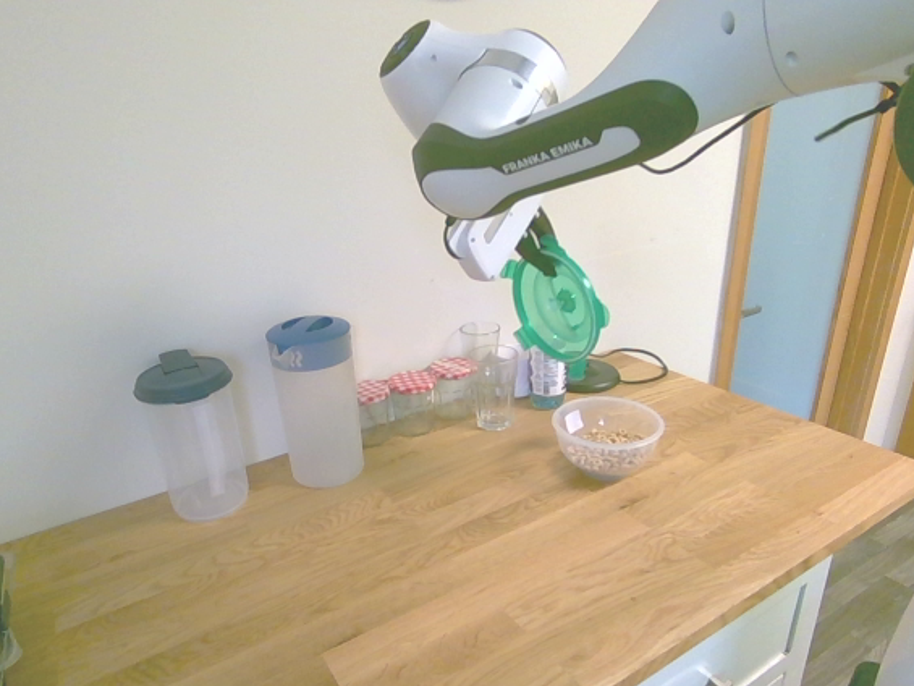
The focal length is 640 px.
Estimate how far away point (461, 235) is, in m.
0.715
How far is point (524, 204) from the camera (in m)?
0.759
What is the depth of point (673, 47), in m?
0.411
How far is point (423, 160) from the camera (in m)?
0.563
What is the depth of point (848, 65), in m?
0.375
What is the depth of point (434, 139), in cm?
55.0
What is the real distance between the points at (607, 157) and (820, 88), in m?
0.135
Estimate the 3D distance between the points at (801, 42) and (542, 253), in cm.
44.5
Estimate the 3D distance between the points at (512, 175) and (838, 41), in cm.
22.9
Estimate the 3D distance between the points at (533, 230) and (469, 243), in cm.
11.6
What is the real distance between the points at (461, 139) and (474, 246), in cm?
19.4
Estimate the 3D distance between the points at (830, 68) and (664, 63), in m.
0.095
